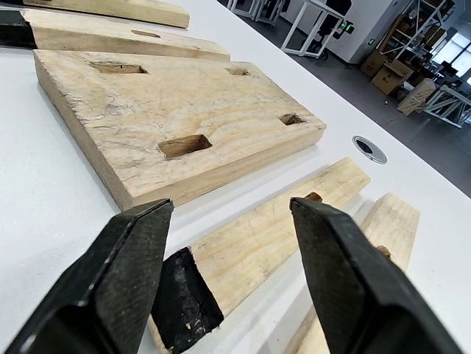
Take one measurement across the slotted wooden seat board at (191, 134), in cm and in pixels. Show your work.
Physical span ≈ 23.8 cm
Opposite edges: (69, 128), (316, 141)
Apparent span = √((316 - 69)² + (141 - 128)²) = 247 px
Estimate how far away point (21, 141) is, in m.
0.14
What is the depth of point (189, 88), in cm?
19.6
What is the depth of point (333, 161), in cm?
27.4
